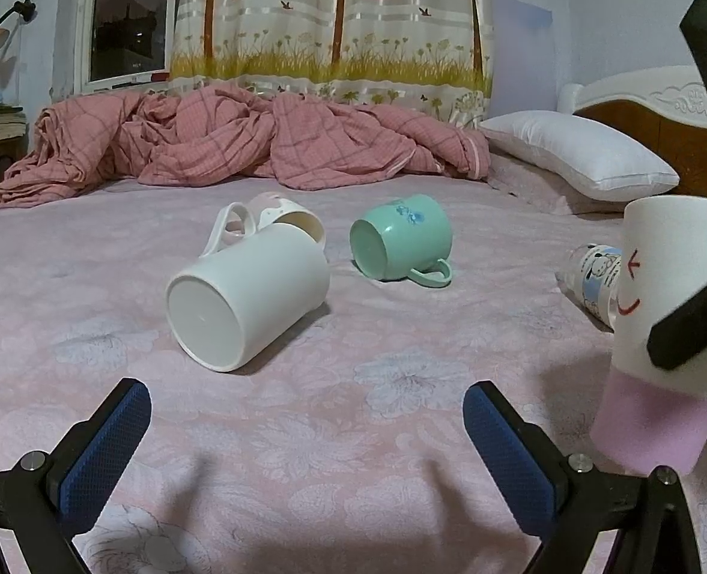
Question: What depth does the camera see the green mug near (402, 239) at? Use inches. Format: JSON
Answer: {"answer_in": 15.2}

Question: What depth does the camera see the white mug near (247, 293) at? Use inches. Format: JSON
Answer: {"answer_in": 8.8}

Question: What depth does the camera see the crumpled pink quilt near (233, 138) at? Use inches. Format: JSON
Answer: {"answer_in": 35.5}

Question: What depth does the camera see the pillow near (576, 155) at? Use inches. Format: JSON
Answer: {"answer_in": 30.5}

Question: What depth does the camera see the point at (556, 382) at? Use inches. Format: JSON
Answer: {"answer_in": 9.5}

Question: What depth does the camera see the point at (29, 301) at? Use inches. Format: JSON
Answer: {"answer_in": 10.7}

